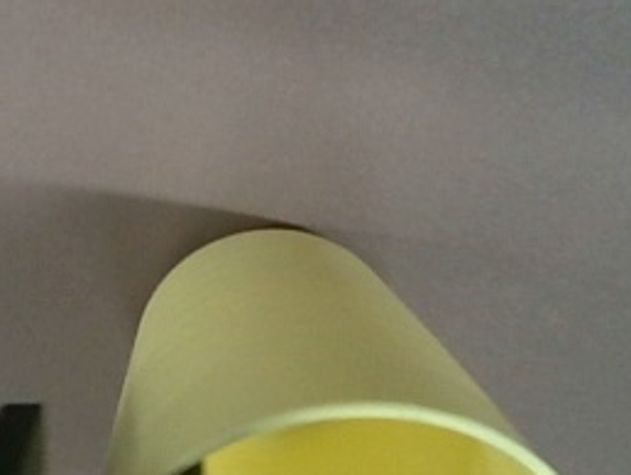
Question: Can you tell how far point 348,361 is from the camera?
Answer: Around 14.2 cm.

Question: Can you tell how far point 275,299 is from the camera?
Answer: Around 16.5 cm.

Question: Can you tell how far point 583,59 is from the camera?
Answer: Around 20.0 cm.

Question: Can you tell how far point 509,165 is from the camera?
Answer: Around 20.7 cm.

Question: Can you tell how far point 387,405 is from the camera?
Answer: Around 13.1 cm.

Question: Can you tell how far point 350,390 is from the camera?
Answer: Around 13.3 cm.

